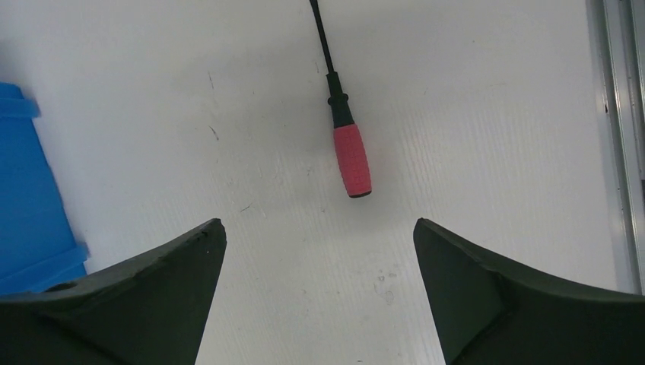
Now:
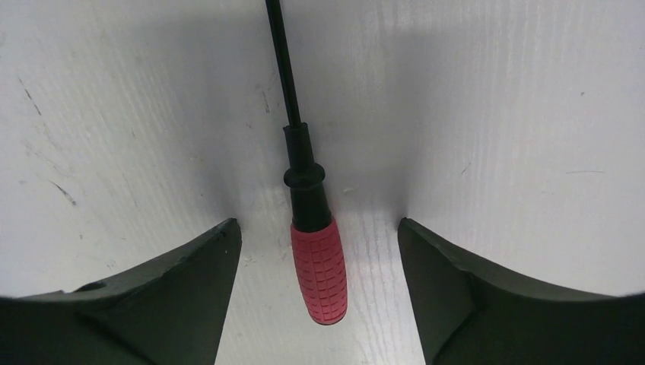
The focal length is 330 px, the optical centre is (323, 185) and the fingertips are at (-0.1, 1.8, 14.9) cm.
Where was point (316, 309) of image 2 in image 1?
[350, 183]
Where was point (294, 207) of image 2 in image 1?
[333, 115]
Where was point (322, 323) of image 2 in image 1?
[355, 195]
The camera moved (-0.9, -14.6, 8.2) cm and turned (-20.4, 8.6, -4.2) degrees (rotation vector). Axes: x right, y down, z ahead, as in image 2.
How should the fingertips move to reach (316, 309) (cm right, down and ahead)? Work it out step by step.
In image 1: (350, 183)
Lens distortion: small
Corrected for the turn = (350, 183) rotated by (20.4, -8.6, 4.2) degrees = (305, 60)
Shift in y = 60 - 309 = -249 px
Pixels from centre = 60 - 185 = -125 px
Depth = (focal length × move down - pixels from centre × move ahead) / shift = (330 × (-14.6) - (-125) × 8.2) / (-249) = (-4818 - (-1025)) / (-249) = -3793 / (-249) = 15.2 cm
Right of the camera = (x - centre x) × depth / focal length = (316 - 323) × 15.2 / 330 = -0.3 cm
Down from the camera = (y - centre y) × depth / focal length = (309 - 185) × 15.2 / 330 = 5.7 cm
Offset = (right, down, depth) - fingertips = (-0.3, 5.7, 15.2) - (-0.1, 1.8, 14.9) = (-0.2, 3.9, 0.3) cm
Between the fingers? no
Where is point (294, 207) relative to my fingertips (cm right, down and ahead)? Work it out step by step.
In image 1: (333, 115)
Lens distortion: small
Corrected for the turn = (333, 115) rotated by (20.4, -8.6, 4.2) degrees = (291, -26)
Shift in y = -26 - 207 = -233 px
Pixels from centre = -26 - 185 = -211 px
Depth = (focal length × move down - pixels from centre × move ahead) / shift = (330 × (-14.6) - (-211) × 8.2) / (-233) = (-4818 - (-1730.2)) / (-233) = -3087.8 / (-233) = 13.3 cm
Right of the camera = (x - centre x) × depth / focal length = (294 - 323) × 13.3 / 330 = -1.2 cm
Down from the camera = (y - centre y) × depth / focal length = (207 - 185) × 13.3 / 330 = 0.9 cm
Offset = (right, down, depth) - fingertips = (-1.2, 0.9, 13.3) - (-0.1, 1.8, 14.9) = (-1.1, -0.9, -1.6) cm
Between the fingers? no
